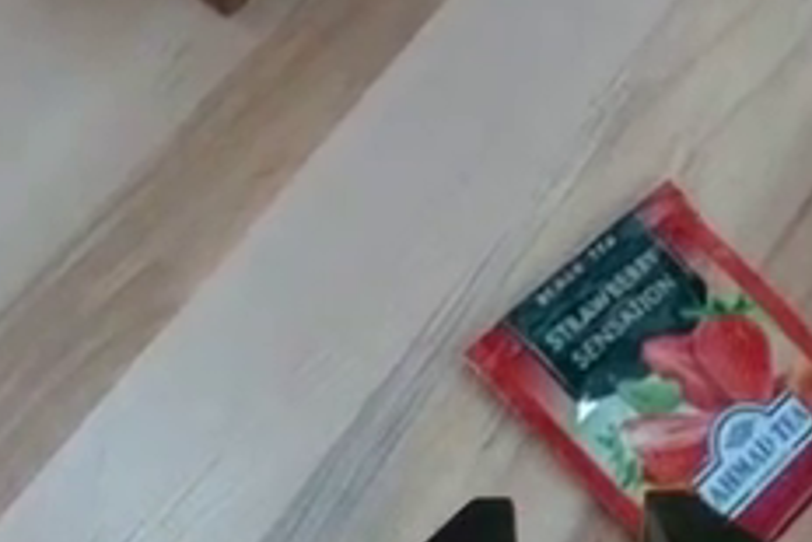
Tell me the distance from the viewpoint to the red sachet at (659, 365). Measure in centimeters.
25.1
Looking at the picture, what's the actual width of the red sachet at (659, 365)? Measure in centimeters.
7.4
